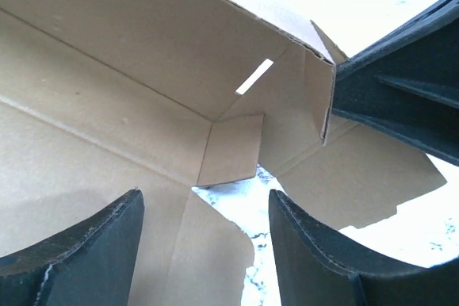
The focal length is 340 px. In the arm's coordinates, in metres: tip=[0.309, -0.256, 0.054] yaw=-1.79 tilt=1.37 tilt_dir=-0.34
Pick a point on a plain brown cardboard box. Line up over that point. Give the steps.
Plain brown cardboard box: at (67, 66)
Spot straight below the gripper: (165, 220)
Gap right in the picture ≈ -0.064 m
Gap up in the picture ≈ 0.074 m
Picture right, in the arm's axes = (cos(yaw), sin(yaw)) = (cos(-1.79), sin(-1.79)) = (-0.217, -0.976)
Picture up, in the arm's axes = (-sin(yaw), cos(yaw)) = (0.976, -0.217)
Move = gap right × picture right + gap up × picture up = -0.064 × (-0.217, -0.976) + 0.074 × (0.976, -0.217) = (0.086, 0.046) m
Target = tip + move = (0.309, -0.256) + (0.086, 0.046) = (0.395, -0.210) m
Distance to move = √(0.086² + 0.046²) = 0.098 m
Lined up to begin with (within 0.02 m)? 0.098 ≥ 0.02, so no
